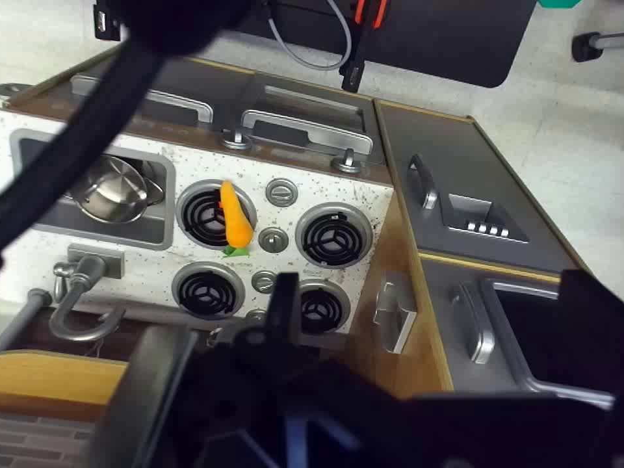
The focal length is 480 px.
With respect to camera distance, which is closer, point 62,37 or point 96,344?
point 96,344

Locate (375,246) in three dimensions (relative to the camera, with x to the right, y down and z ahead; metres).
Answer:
(0.109, 0.022, 0.812)

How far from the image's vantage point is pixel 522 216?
0.760m

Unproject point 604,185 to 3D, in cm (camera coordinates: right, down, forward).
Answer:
(83.3, -13.8, 130.0)

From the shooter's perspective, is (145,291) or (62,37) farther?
(62,37)

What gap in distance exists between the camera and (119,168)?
816mm

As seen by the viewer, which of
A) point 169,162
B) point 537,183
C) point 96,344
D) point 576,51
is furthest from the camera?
point 537,183

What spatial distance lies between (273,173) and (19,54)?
2.682ft

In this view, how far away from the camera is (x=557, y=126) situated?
1.221m

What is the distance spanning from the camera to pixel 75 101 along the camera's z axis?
0.819 meters

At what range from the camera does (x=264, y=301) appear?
912mm

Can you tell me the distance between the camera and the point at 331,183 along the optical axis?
2.516 ft

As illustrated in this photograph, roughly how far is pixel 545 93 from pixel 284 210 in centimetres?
81.2

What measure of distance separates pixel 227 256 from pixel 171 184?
0.517 feet

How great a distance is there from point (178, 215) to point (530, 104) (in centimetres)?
92.5

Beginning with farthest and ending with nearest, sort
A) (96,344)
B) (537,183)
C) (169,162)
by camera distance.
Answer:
(537,183), (96,344), (169,162)

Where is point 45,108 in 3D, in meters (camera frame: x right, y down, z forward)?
(-0.408, -0.193, 0.772)

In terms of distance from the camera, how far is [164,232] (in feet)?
2.806

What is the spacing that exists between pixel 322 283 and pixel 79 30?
836 mm

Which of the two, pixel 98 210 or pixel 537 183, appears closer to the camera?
pixel 98 210

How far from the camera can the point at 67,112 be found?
2.550 ft

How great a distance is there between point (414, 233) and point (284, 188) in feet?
0.785

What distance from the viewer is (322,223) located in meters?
0.799
